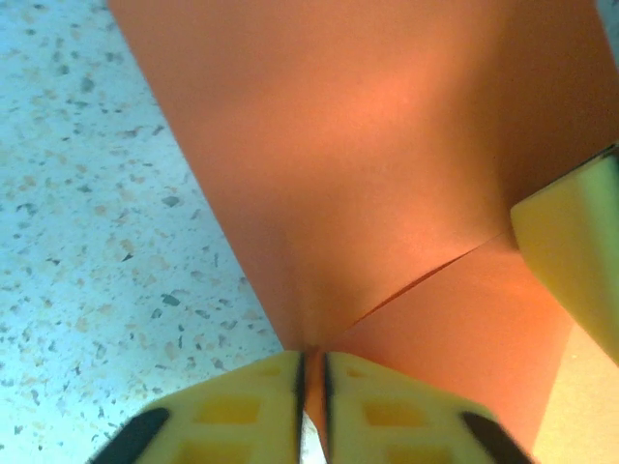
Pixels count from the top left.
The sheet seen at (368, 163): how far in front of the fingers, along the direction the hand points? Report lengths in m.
0.019 metres
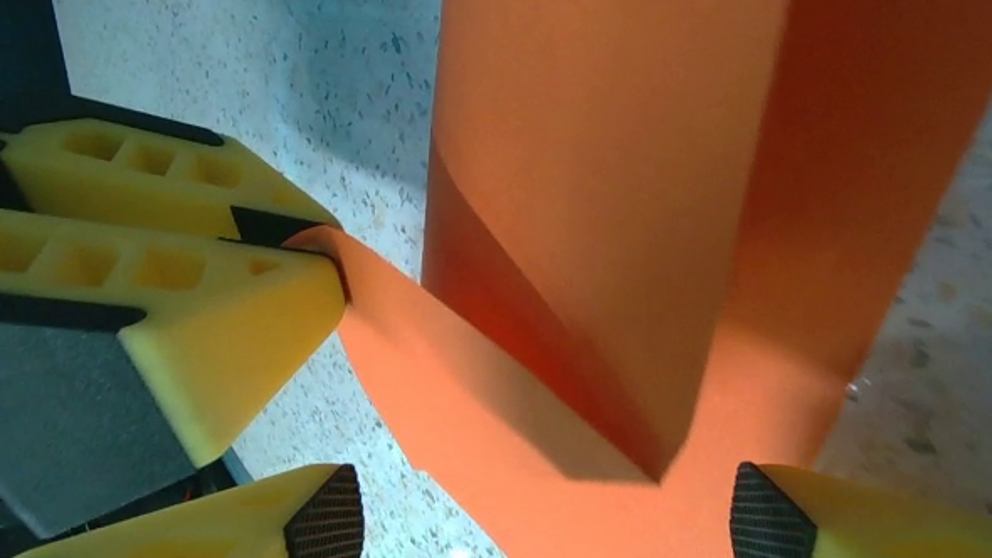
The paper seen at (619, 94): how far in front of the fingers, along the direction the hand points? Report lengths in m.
0.035 metres
